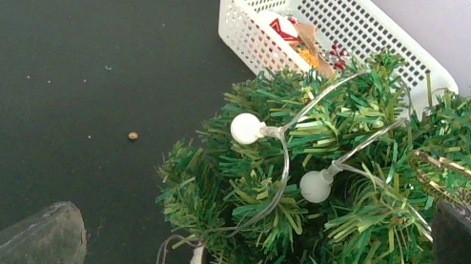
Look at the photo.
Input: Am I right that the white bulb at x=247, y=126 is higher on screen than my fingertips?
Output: yes
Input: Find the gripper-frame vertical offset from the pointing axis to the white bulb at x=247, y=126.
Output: 2.2 cm down
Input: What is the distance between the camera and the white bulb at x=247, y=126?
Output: 18.4 cm
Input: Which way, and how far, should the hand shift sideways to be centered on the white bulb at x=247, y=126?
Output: 0.7 cm to the left
